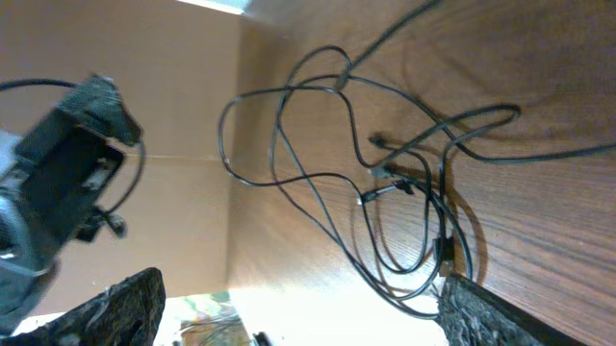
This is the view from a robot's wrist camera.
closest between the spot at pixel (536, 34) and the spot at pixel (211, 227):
The spot at pixel (536, 34).
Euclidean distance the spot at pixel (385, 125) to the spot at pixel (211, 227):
28.4in.
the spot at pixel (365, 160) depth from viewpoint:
13.4in.
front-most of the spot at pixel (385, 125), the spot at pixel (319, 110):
The spot at pixel (385, 125).
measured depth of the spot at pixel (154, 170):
32.5in.
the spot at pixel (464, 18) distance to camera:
9.2in.
